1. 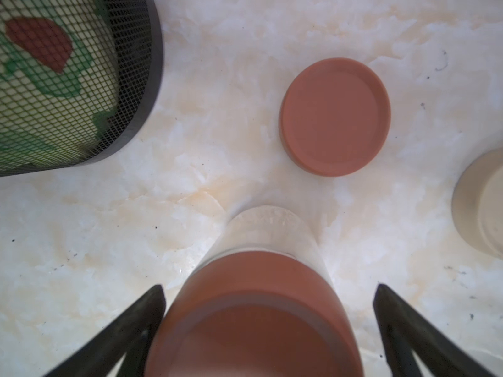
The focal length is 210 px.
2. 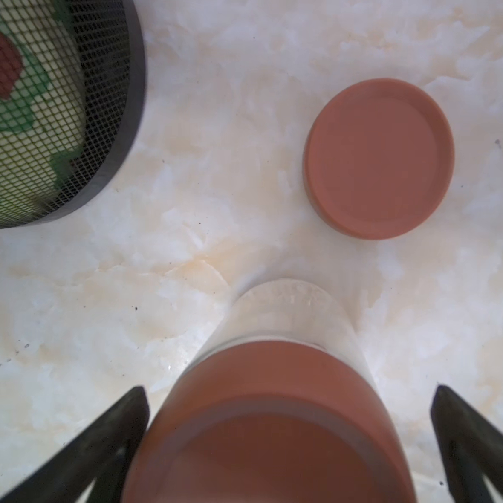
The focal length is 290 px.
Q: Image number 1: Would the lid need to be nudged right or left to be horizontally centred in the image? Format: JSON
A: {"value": "left"}
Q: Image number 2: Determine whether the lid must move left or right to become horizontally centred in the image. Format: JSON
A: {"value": "left"}
